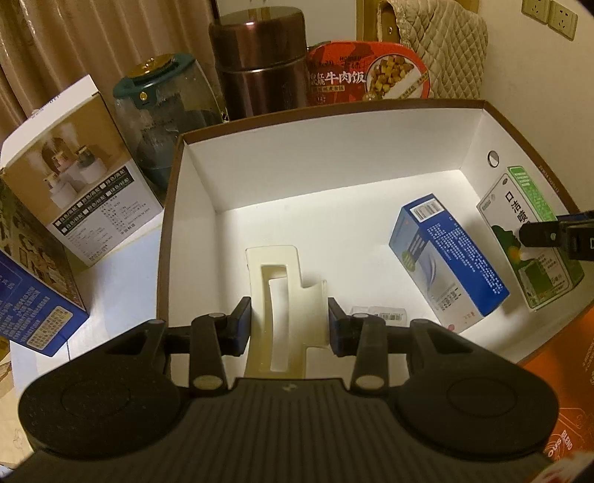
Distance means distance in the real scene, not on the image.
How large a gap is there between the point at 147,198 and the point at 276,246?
22.7 centimetres

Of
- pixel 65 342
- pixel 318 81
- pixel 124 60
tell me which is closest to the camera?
pixel 65 342

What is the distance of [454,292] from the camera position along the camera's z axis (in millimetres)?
190

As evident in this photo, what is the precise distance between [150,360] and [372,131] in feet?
0.884

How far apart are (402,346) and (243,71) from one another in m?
0.287

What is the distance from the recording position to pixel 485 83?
1.959 ft

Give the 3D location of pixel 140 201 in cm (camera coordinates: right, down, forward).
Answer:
(-18.0, -4.3, 29.9)

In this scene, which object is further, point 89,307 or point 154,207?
point 154,207

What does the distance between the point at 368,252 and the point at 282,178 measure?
12.0 centimetres

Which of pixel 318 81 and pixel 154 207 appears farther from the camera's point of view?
pixel 318 81

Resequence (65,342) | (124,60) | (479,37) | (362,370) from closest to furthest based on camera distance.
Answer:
(362,370)
(65,342)
(479,37)
(124,60)

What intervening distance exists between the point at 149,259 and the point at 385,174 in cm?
29.9

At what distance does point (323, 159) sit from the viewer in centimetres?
28.1

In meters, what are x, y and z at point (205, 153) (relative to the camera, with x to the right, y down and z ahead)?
(-0.080, -0.079, 0.247)

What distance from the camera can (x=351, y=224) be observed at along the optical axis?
0.295 m

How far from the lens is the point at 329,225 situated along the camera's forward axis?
29.8 centimetres

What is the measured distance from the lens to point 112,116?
21.4 centimetres

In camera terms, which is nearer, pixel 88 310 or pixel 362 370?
pixel 362 370

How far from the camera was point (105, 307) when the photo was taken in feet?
0.859

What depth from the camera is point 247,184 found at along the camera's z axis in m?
0.292

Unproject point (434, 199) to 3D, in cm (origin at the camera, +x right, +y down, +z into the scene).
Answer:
(13.2, -3.4, 22.6)

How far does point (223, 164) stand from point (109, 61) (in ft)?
3.294

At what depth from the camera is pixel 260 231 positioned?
30.2 cm
